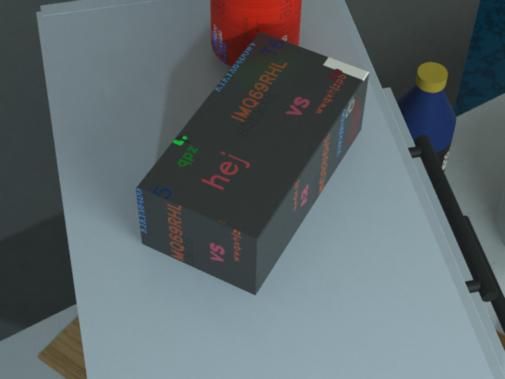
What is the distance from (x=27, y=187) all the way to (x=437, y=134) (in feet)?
1.829

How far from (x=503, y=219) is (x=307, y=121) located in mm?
604

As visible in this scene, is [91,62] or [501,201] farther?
[501,201]

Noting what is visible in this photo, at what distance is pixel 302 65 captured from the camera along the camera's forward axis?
0.625 metres

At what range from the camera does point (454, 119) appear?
106.6 centimetres

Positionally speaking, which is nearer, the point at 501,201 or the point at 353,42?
the point at 353,42

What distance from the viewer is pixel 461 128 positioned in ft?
4.151

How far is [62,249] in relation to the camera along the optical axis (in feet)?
4.804

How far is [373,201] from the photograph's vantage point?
0.626 metres

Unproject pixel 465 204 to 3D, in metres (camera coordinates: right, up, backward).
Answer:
(0.246, -0.017, -1.190)

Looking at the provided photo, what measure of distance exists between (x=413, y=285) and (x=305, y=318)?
0.216 feet

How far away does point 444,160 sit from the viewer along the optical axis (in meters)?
1.096

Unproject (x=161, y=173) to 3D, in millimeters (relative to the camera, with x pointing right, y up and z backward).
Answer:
(-50, 9, -570)

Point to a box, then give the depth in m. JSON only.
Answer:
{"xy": [252, 161], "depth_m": 0.576}

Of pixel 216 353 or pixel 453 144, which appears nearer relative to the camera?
pixel 216 353

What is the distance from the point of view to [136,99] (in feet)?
2.224

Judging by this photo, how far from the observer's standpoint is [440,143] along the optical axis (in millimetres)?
1062

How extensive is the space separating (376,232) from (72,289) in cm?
100.0
